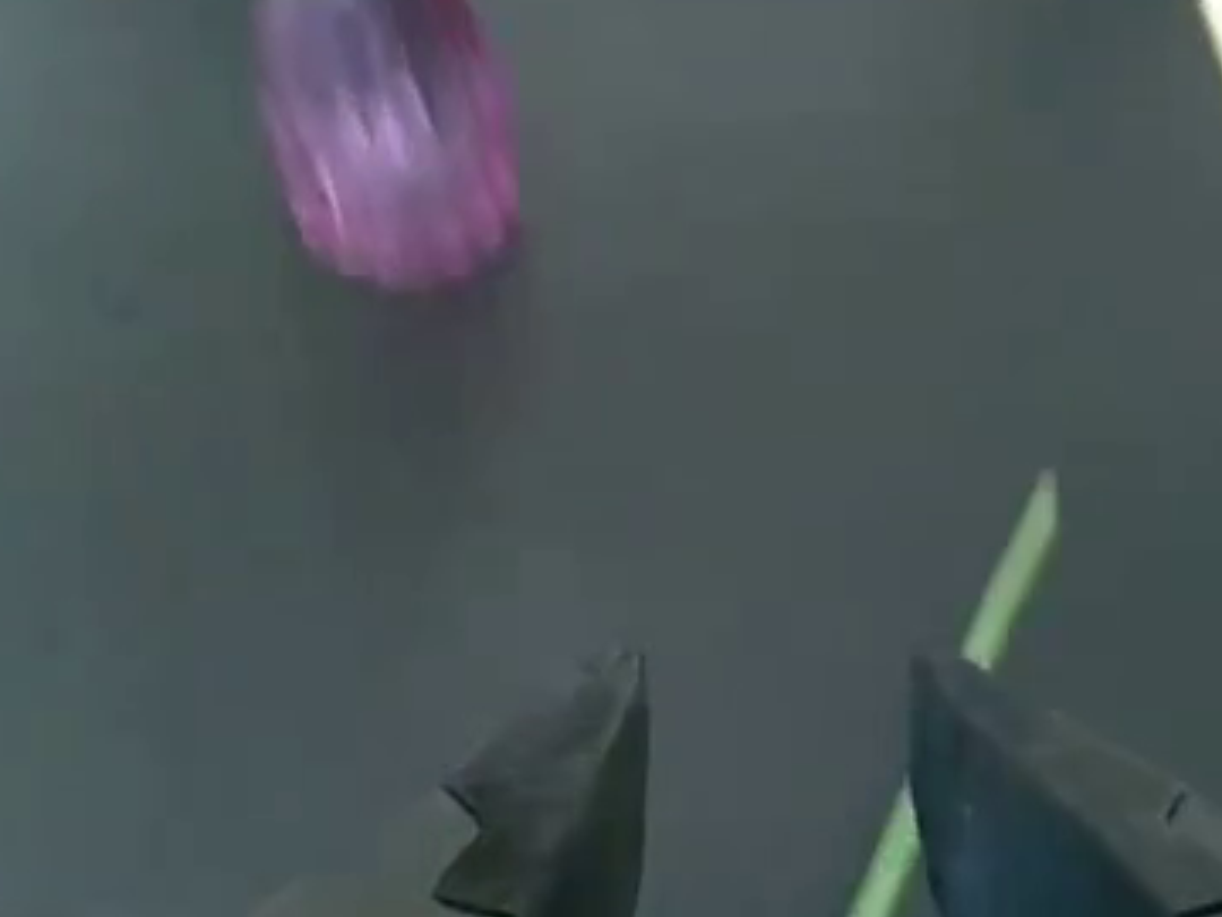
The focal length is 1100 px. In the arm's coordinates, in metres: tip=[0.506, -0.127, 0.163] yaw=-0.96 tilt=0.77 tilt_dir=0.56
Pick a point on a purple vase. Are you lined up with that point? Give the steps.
Purple vase: at (385, 96)
Where the gripper would land if lowered straight down: (702, 884)
Offset right in the image ~ -0.084 m
Offset up in the image ~ 0.183 m
Image right, in the arm's axes = (cos(yaw), sin(yaw)) = (cos(-0.96), sin(-0.96)) = (0.574, -0.819)
Image up, in the arm's axes = (-sin(yaw), cos(yaw)) = (0.819, 0.574)
Move = offset right * image right + offset up * image up = -0.084 * (0.574, -0.819) + 0.183 * (0.819, 0.574) = (0.102, 0.174) m
Goal = tip + move = (0.506, -0.127) + (0.102, 0.174) = (0.608, 0.047) m
Length of the move = sqrt(0.102**2 + 0.174**2) = 0.202 m
Lined up (within 0.02 m)? 0.202 >= 0.02, so no
